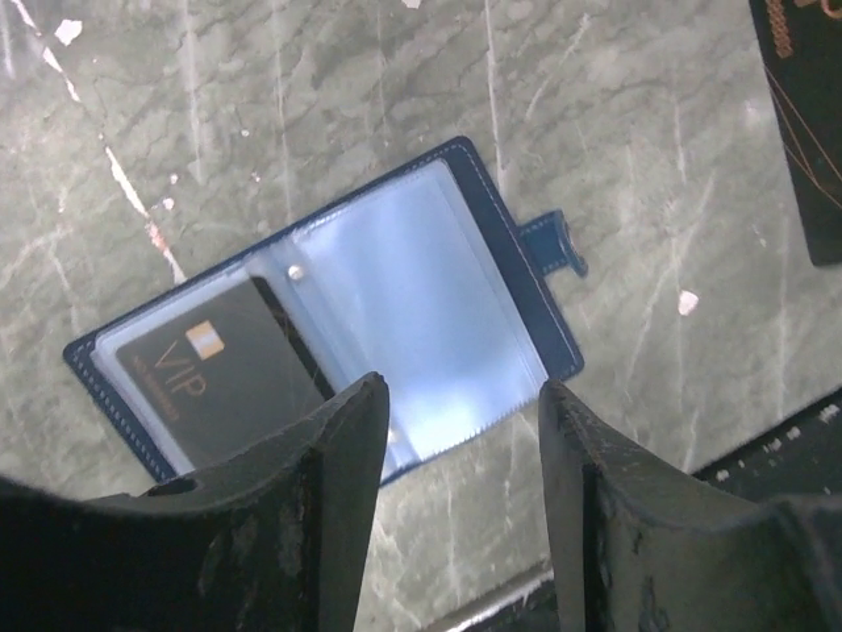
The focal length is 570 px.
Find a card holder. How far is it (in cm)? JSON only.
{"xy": [391, 289], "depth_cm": 20.3}
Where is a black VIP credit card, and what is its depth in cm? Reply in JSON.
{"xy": [221, 368], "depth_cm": 19.4}
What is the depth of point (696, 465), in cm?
25.4
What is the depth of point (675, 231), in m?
0.23
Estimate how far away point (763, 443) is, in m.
0.26
